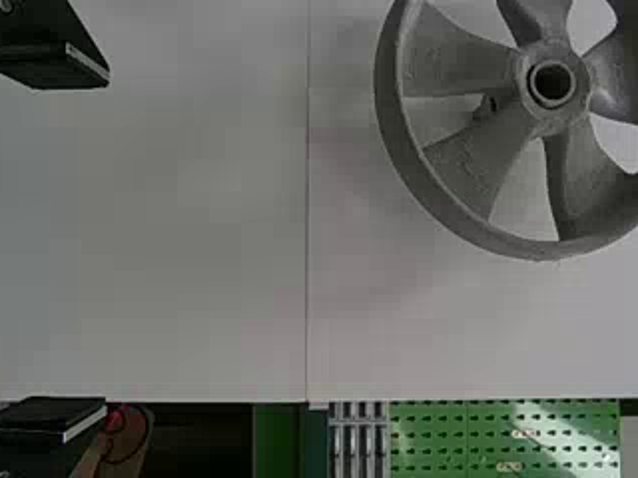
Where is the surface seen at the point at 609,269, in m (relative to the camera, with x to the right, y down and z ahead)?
(0.313, 0.033, 0.463)

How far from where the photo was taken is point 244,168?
1.464 feet

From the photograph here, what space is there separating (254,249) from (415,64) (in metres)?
0.230

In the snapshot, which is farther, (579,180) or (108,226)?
(108,226)

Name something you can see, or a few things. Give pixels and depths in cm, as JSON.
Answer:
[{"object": "wheel", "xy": [551, 84], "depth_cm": 36.6}]

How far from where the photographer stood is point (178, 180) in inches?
17.38

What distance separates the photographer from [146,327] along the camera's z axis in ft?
1.410

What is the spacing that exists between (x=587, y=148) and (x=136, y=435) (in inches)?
35.69

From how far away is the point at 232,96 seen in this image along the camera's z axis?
450 millimetres

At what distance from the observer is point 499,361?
0.450 metres

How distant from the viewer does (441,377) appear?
17.55 inches

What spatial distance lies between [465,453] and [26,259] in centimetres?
130.2

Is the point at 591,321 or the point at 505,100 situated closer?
the point at 505,100

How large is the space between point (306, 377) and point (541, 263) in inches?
10.87

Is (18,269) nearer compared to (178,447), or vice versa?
(18,269)

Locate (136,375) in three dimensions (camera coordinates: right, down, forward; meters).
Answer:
(-0.183, 0.137, 0.426)

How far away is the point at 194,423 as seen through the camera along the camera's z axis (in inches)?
48.67

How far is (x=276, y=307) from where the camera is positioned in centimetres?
43.9
